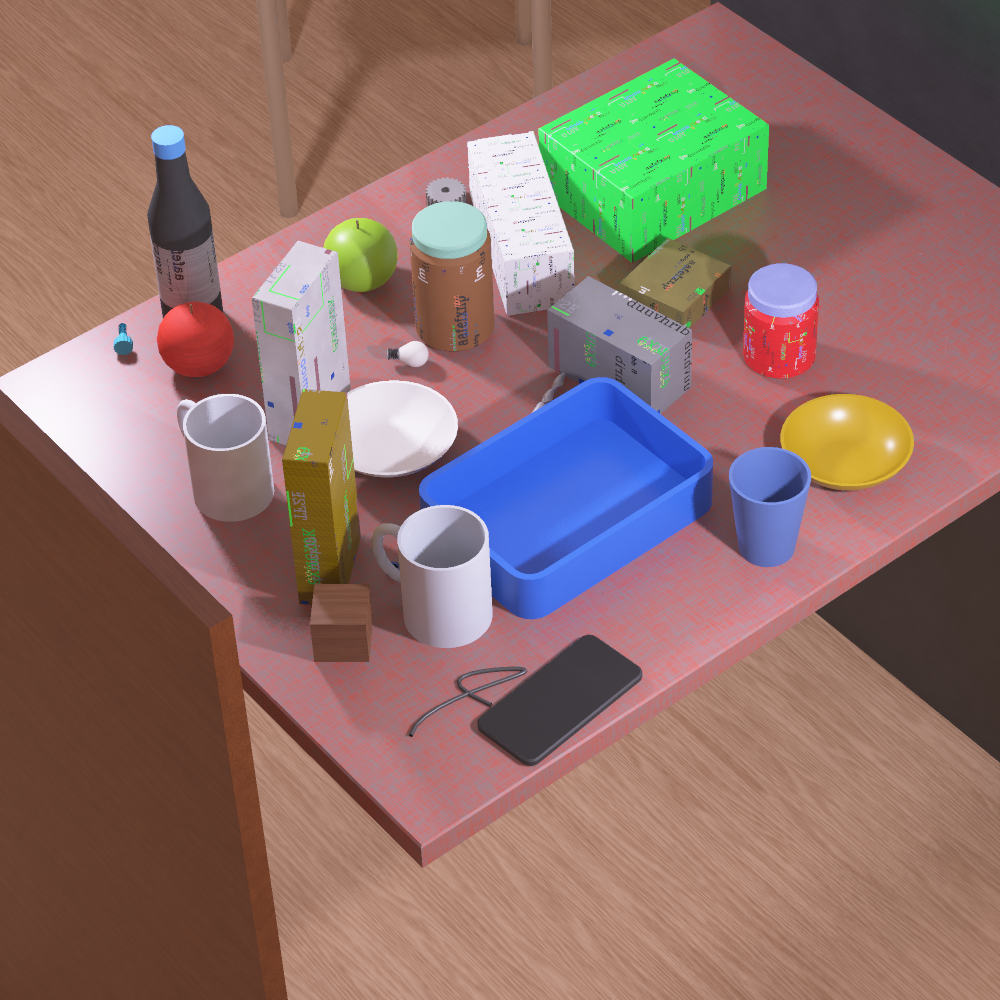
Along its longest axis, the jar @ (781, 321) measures 0.11 metres.
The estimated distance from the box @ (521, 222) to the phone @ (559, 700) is 0.57 metres.
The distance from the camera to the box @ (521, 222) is 2.86 metres.
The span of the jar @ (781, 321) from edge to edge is 0.07 metres.
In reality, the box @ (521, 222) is 0.07 metres wide.
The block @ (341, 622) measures 0.05 metres across.
